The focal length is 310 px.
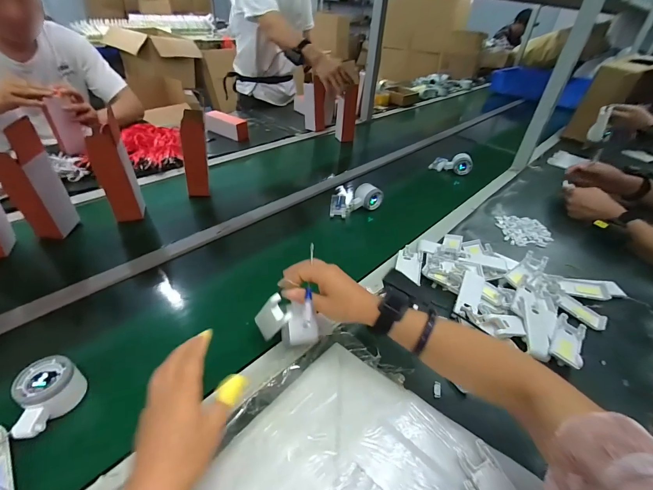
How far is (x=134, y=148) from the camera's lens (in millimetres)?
999

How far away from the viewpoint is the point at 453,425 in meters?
0.397

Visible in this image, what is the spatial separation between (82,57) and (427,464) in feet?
5.059

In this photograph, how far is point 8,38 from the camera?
3.118 ft

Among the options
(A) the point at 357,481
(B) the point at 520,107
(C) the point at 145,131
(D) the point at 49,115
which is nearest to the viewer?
(A) the point at 357,481

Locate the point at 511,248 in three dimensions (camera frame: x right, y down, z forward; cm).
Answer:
(44.1, 0.8, 73.5)

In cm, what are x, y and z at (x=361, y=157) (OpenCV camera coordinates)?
(17.3, -43.8, 154.7)

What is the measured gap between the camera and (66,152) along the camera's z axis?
3.114 feet

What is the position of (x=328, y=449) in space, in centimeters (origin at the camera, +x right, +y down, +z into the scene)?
(0.3, 24.5, 37.0)

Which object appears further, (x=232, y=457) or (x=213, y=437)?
(x=232, y=457)

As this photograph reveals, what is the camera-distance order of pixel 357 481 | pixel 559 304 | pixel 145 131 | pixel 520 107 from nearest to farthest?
pixel 357 481
pixel 559 304
pixel 145 131
pixel 520 107

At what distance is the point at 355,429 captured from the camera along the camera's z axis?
0.387 metres

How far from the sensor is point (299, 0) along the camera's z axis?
4.316 ft

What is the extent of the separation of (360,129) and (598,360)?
124.0 cm

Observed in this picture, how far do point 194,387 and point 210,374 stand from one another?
1.678 feet

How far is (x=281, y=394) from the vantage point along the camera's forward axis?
1.373 ft

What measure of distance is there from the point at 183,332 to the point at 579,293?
876 millimetres

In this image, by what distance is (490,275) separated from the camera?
2.054ft

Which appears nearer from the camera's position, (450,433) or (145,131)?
(450,433)

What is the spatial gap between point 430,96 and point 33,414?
2.066 meters

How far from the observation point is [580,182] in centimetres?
88.5

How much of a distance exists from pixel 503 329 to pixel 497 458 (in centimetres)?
20.0
